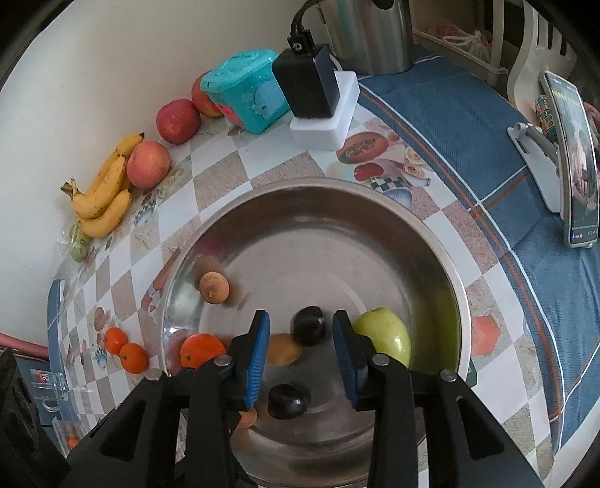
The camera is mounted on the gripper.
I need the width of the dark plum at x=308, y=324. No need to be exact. about 22 mm
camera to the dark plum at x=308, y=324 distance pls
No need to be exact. about 134 mm
